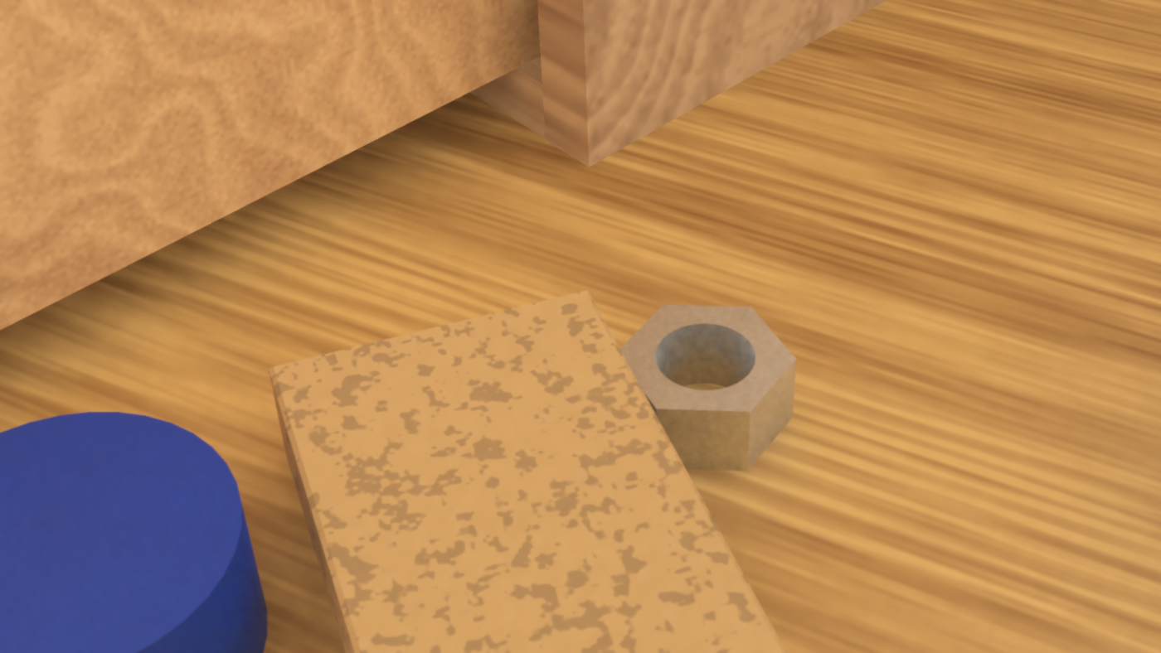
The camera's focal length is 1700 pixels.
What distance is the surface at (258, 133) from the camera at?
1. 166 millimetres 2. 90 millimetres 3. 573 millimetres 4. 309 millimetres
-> 4. 309 millimetres
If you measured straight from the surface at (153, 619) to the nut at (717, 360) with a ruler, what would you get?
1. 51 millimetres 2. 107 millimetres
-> 2. 107 millimetres
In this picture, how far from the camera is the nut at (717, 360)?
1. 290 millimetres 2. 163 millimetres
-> 1. 290 millimetres
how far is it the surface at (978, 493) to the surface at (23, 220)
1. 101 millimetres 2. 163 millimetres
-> 2. 163 millimetres
